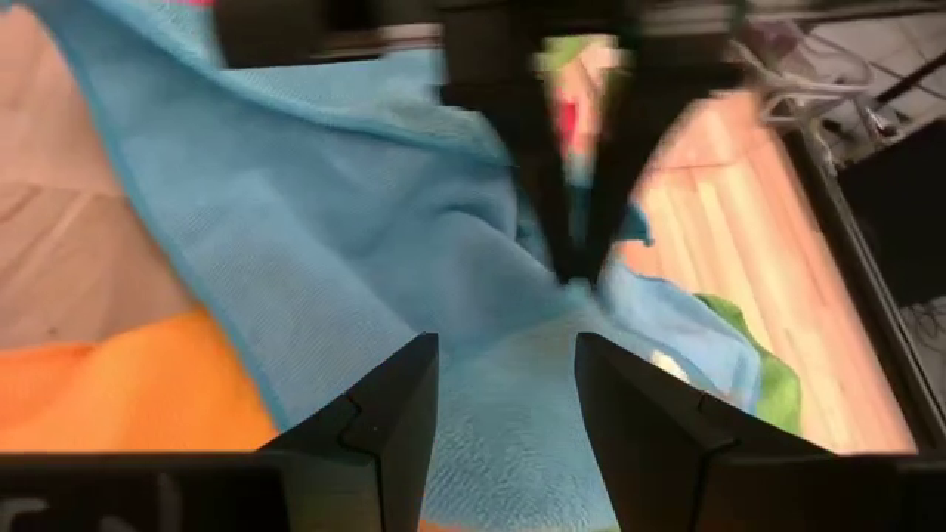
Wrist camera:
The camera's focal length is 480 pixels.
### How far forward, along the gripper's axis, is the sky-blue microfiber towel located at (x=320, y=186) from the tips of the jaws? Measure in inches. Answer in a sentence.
For the fingertips to be even with the sky-blue microfiber towel located at (x=320, y=186), the arm must advance 4.3 inches.

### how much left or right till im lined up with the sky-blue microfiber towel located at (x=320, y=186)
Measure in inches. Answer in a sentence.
The lateral shift required before the jaws line up with the sky-blue microfiber towel located at (x=320, y=186) is 3.0 inches left.

